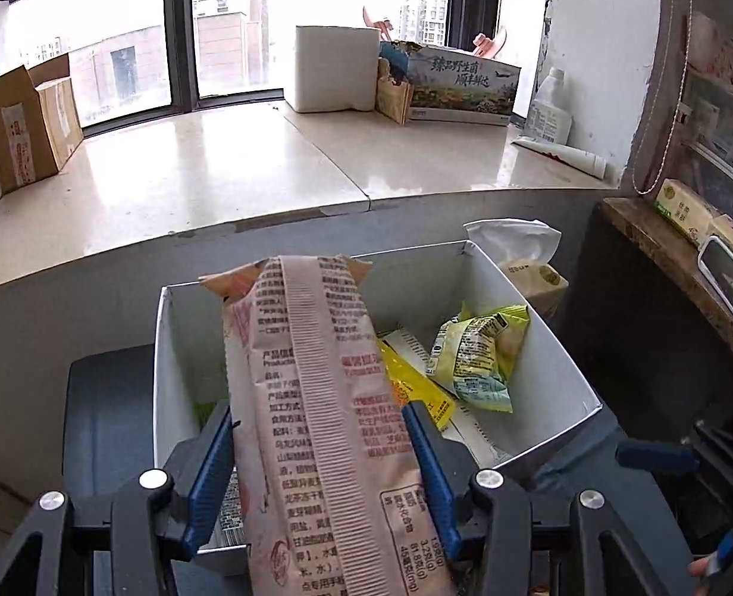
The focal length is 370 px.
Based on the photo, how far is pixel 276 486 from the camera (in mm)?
75

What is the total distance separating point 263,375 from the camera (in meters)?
0.093

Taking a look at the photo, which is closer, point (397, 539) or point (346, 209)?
point (397, 539)

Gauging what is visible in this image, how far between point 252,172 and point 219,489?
1.315 feet

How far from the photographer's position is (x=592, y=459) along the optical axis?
0.308m

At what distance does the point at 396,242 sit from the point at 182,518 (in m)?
0.387

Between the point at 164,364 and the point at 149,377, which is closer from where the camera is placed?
the point at 164,364

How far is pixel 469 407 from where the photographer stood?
301 millimetres

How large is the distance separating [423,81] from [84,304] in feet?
2.164

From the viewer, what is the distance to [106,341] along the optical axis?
1.093 feet

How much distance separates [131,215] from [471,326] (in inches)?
14.05

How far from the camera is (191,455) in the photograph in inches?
3.16

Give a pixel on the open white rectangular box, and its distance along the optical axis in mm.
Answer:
[555, 352], 261 mm

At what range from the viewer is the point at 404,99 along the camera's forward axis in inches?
23.15

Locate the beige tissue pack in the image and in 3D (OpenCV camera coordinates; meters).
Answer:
(532,275), at (0.192, -0.027, 0.392)

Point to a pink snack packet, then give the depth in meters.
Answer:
(329,436), 0.085 meters

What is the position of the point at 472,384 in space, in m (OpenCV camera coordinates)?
(0.087, 0.069, 0.283)

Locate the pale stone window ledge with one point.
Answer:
(209, 186)

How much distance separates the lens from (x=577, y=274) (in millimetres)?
694

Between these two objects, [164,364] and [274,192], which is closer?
[164,364]

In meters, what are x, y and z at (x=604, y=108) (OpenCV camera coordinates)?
(0.485, -0.376, 0.541)
